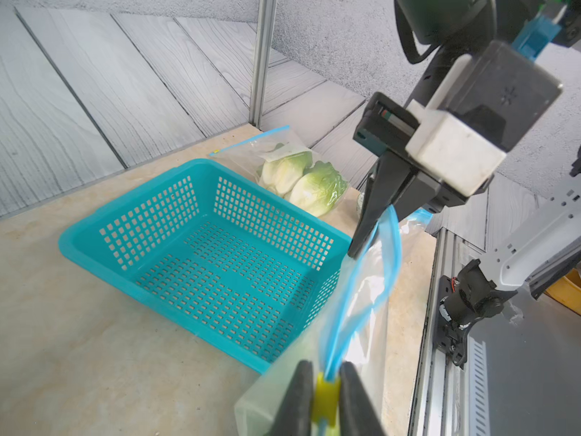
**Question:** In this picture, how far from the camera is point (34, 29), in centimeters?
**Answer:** ~39.8cm

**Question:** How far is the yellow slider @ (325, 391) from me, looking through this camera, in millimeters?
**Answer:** ~79mm

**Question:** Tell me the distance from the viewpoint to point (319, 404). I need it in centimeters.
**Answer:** ~7.6cm

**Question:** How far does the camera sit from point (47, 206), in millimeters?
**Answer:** ~463mm

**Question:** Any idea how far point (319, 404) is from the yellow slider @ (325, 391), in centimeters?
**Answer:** ~0.5cm

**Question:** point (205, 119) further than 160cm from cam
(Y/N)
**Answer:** N

